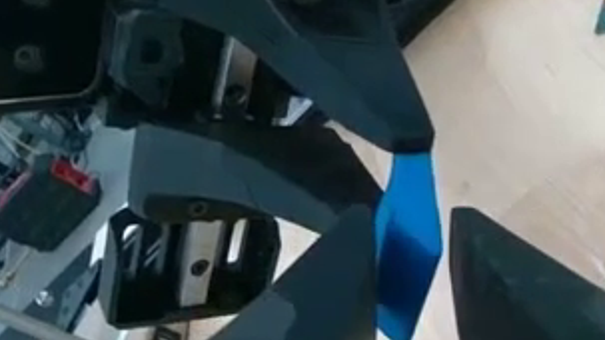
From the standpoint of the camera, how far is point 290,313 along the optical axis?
0.07m

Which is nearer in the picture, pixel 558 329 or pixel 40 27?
pixel 558 329

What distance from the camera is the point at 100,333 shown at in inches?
20.90

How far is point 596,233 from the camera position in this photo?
0.910 ft

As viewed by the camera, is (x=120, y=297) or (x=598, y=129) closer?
(x=120, y=297)

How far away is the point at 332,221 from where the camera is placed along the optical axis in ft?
0.45

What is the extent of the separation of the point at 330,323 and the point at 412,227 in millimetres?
43

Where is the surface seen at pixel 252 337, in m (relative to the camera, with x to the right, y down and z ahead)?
(-0.005, 0.016, 0.066)

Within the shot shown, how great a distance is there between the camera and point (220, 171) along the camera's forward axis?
168mm

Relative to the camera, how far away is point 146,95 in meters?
0.18

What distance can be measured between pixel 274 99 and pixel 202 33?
0.03 m

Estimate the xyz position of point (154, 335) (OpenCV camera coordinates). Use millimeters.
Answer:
(-104, 117, 481)

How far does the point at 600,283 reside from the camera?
0.26 meters

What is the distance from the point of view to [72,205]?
3729 millimetres

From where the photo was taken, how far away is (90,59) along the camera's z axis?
185mm

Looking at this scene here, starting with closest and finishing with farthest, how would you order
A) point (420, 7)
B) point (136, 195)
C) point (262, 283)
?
point (136, 195) < point (262, 283) < point (420, 7)

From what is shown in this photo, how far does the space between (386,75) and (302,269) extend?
6.9 cm

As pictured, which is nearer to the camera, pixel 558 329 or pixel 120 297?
pixel 558 329

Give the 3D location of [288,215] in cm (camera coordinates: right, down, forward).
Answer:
(-0.3, 1.0, 14.9)

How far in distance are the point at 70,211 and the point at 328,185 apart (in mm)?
3838

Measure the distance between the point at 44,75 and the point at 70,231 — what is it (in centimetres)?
388.2

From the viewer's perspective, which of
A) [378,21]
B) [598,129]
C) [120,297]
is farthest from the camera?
[598,129]

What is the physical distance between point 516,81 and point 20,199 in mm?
3737
